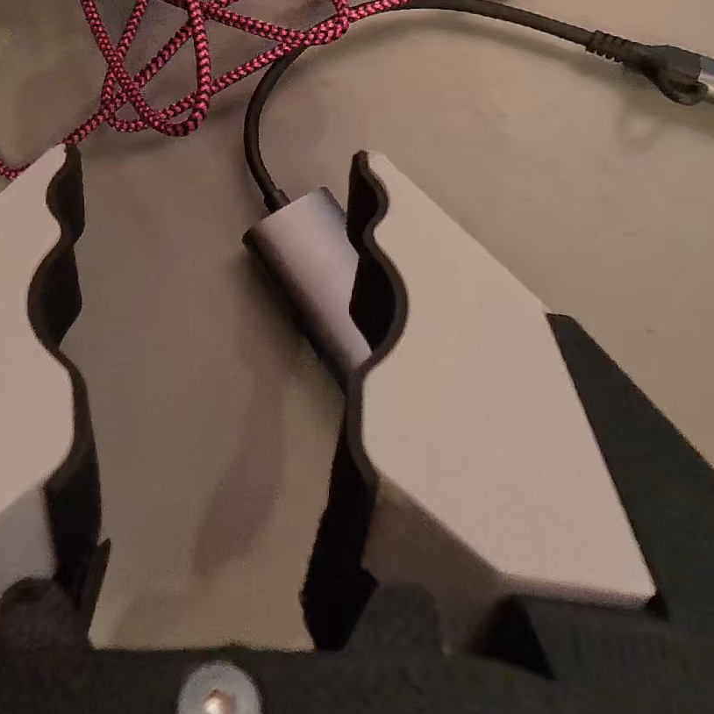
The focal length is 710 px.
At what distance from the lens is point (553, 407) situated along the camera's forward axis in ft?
0.284

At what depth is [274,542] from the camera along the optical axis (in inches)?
8.00

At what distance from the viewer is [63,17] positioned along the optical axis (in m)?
0.205

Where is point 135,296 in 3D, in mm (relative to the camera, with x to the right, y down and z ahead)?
(-66, -18, 203)

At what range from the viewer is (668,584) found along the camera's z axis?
0.073 m

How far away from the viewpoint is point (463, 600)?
0.073 metres

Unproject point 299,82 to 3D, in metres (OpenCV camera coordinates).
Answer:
(-0.017, -0.086, 0.209)

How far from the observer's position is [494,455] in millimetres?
80

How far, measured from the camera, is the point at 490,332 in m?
0.094

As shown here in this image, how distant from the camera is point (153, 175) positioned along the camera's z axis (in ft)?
0.672

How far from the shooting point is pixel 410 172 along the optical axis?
0.210 meters
